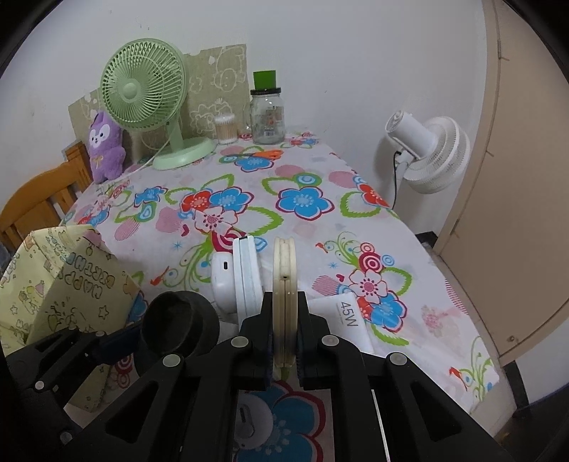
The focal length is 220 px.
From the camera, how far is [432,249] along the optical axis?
1160mm

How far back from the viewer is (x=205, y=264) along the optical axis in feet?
0.76

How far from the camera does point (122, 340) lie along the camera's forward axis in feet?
0.33

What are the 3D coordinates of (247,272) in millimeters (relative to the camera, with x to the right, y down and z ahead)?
(-27, 23, 169)

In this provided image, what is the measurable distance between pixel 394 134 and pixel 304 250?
20.78 inches

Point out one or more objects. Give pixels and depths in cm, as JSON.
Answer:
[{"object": "flowered tablecloth", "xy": [302, 199], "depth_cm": 31.1}, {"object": "white floor fan", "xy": [430, 153], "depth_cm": 50.7}, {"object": "cream round disc", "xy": [283, 281], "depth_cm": 9.0}]

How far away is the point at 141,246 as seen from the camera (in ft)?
0.84

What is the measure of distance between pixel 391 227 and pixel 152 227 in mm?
337

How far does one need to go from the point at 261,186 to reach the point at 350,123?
1.588ft

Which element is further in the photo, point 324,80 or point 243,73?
point 324,80

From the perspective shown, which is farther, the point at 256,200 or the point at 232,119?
the point at 232,119

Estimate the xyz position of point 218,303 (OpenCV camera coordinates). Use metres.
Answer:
(-0.051, 0.048, 0.166)

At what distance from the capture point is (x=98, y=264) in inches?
5.57

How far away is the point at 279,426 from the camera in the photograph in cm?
11.7

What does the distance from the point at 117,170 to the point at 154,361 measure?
0.59 metres

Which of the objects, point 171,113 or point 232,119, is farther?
point 232,119

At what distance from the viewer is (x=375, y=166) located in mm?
749

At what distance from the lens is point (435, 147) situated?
491mm
